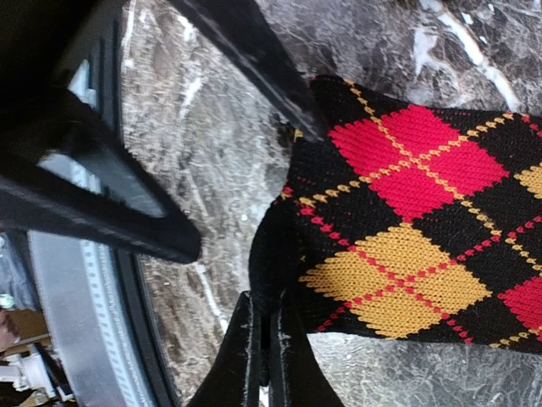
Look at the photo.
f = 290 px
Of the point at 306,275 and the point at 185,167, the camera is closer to the point at 306,275.
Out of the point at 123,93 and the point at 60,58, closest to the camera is the point at 60,58.
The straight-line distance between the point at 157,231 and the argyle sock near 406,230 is 7 cm.
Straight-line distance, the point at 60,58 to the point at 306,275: 10 cm.
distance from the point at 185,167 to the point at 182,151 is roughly 1 cm
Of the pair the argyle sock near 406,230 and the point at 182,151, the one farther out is the point at 182,151.
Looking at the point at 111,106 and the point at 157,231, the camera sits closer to the point at 157,231.
